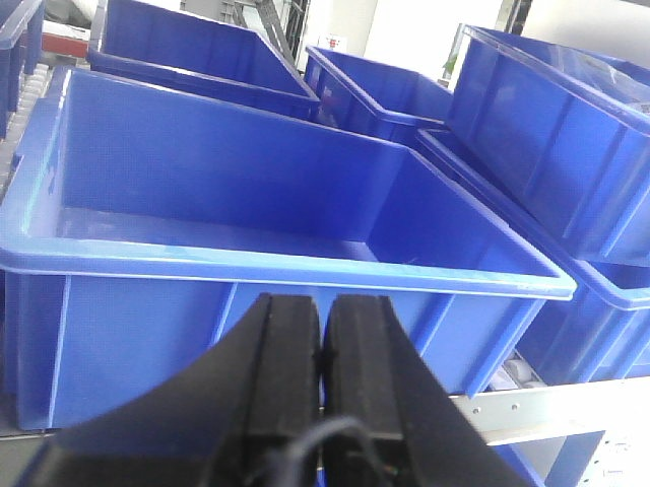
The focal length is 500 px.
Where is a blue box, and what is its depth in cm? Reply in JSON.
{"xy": [184, 51], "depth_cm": 103.6}
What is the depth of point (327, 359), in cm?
9.4
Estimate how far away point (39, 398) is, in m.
0.335
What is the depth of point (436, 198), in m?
0.648
